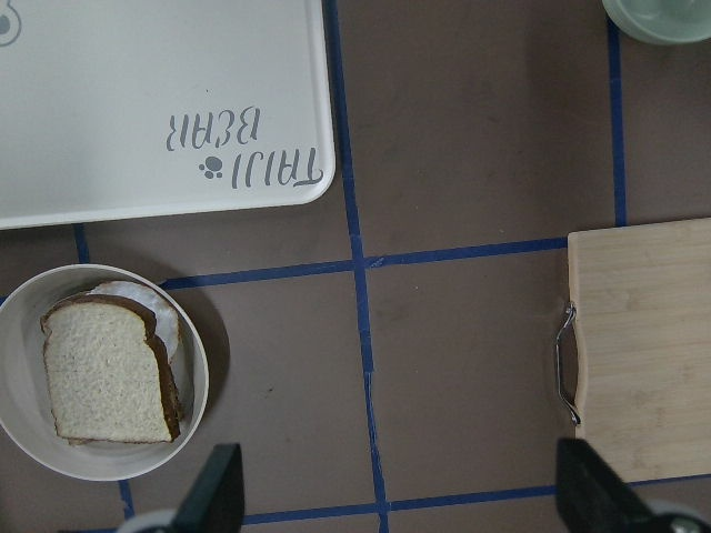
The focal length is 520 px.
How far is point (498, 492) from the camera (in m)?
0.495
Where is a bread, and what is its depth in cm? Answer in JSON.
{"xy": [109, 376], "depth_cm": 43.7}
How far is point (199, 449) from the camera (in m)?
0.490
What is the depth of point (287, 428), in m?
0.486
